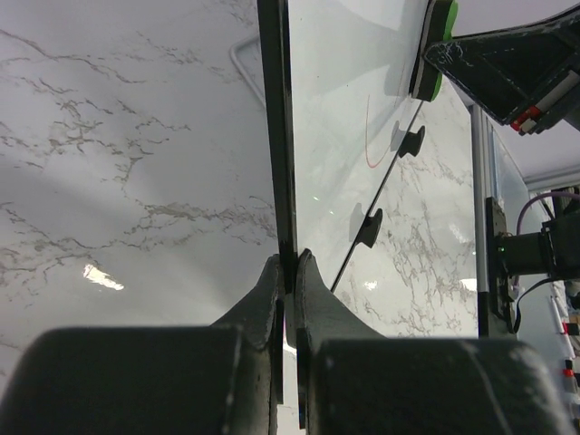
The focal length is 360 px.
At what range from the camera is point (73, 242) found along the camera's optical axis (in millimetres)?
152

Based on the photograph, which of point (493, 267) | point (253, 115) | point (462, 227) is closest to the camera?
point (253, 115)

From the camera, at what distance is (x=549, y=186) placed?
0.847m

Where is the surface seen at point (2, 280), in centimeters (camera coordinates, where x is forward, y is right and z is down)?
(13.2, -11.0, 2.3)

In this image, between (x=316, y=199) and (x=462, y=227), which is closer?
(x=316, y=199)

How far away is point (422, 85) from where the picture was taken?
11.15 inches

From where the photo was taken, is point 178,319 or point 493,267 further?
point 493,267

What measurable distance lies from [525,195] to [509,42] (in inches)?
28.04

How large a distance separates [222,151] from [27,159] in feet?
0.327

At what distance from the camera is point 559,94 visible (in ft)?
0.780

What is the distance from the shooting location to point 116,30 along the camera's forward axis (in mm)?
184

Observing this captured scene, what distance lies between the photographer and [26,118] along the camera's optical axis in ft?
0.485

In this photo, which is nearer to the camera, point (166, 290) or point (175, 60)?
point (166, 290)

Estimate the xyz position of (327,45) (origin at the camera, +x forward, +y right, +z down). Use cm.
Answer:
(11.1, 1.0, -5.4)

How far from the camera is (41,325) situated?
0.138 metres

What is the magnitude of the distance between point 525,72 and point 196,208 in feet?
0.789

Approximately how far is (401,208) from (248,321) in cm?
31.6

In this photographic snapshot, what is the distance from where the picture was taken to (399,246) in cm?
35.3

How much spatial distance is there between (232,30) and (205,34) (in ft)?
0.086

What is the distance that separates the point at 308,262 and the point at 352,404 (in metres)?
0.101

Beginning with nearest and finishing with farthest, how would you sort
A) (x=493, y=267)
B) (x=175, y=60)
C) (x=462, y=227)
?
(x=175, y=60)
(x=462, y=227)
(x=493, y=267)

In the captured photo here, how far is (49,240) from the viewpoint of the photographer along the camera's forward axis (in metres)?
0.145

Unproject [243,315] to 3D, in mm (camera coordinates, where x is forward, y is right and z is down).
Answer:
(87, -13, 24)
